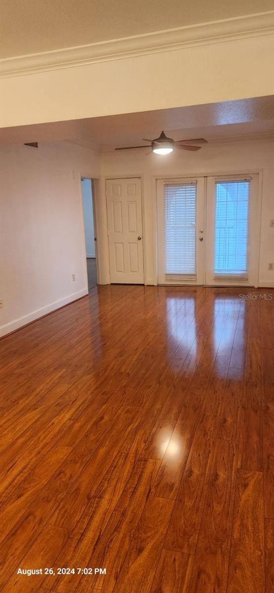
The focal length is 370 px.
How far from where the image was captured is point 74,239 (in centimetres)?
609

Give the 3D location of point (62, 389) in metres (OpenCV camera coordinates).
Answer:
(-0.61, 0.76, 3.04)

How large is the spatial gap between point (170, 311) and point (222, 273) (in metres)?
1.99

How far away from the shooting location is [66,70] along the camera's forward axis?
243 cm

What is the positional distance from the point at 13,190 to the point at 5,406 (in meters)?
2.75

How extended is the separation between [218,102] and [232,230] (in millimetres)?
4513

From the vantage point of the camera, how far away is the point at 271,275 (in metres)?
6.56

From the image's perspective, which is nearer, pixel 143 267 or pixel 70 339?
pixel 70 339

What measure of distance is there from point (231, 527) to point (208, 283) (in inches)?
215

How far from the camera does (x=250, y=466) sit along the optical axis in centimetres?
205

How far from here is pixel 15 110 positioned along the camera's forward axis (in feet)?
8.48

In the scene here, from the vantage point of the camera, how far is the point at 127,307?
557 cm

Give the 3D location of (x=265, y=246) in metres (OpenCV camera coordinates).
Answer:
(2.23, -0.87, 6.45)

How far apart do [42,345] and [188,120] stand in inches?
106

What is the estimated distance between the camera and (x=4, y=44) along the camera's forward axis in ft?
7.43

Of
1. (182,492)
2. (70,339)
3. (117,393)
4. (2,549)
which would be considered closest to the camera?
(2,549)

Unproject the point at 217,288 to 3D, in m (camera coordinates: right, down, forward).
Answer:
(1.45, -0.14, 6.69)

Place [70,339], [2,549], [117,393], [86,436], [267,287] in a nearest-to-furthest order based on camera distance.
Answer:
[2,549] → [86,436] → [117,393] → [70,339] → [267,287]

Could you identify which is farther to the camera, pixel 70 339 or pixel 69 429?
pixel 70 339

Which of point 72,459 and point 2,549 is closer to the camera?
point 2,549

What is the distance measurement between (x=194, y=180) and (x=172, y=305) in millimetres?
2483

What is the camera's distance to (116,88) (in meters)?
2.36

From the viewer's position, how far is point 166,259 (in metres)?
7.07
